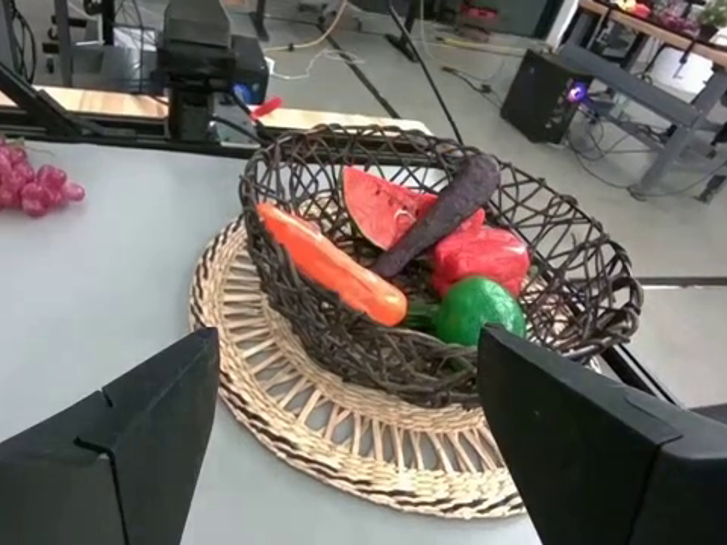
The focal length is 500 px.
If the carrot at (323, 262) is struck on the side facing toward the dark eggplant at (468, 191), which way does it get knocked from the camera's view, right or left?
(A) right
(B) left
B
Suppose a toss meant for the carrot hit the dark eggplant instead. Did it go wide to the left or right of the target, as seen by the camera?
(A) right
(B) left
A
